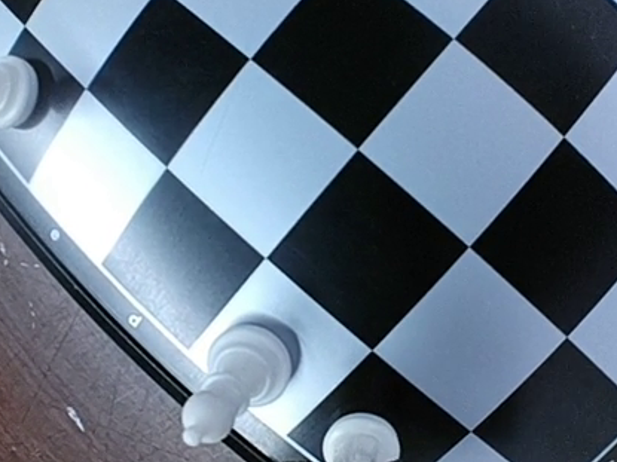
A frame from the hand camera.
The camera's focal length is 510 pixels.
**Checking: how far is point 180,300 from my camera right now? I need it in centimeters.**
I'd estimate 11.8 cm.

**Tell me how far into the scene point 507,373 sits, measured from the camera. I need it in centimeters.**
Maybe 10.5 cm.

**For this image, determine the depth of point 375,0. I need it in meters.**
It's roughly 0.100 m from the lens.

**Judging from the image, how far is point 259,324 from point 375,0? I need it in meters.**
Approximately 0.077 m.

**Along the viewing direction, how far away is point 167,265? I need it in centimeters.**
That's 11.7 cm.

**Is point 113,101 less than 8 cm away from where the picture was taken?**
no

